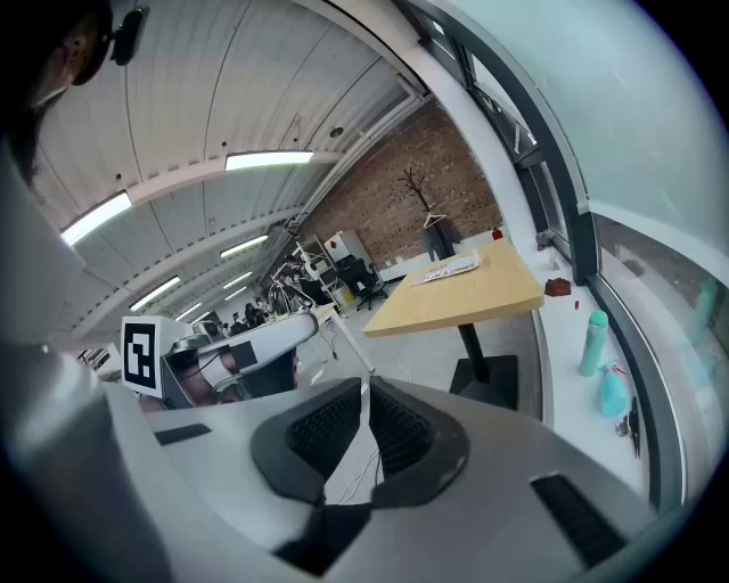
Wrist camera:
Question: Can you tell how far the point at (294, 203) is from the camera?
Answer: 393 cm.

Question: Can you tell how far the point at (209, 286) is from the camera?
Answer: 437 cm.

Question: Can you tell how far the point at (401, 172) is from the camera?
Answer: 258 cm.

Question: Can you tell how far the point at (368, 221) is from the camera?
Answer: 348 cm.

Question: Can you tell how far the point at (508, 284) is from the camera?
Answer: 41 cm.

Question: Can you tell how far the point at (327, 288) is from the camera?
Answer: 451 cm.

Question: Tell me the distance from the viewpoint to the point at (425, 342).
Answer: 154 cm.

